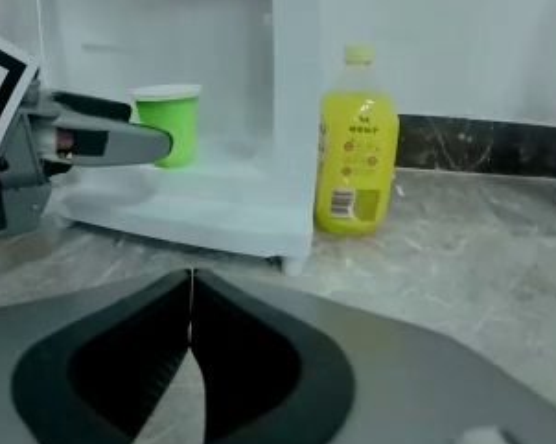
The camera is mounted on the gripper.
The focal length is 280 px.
- the yellow bottle at [356, 161] camera distance: 28.9 cm.
- the spot at pixel [54, 50] depth: 19.3 cm.
- the spot at pixel [359, 233] compared to the spot at pixel [166, 146], nearer: The spot at pixel [166, 146].
- the spot at pixel [374, 122] depth estimate: 27.0 cm.
- distance camera to the spot at pixel [348, 43]: 42.6 cm.
- camera distance the spot at pixel [199, 69] minus the spot at pixel [89, 113]: 14.6 cm.
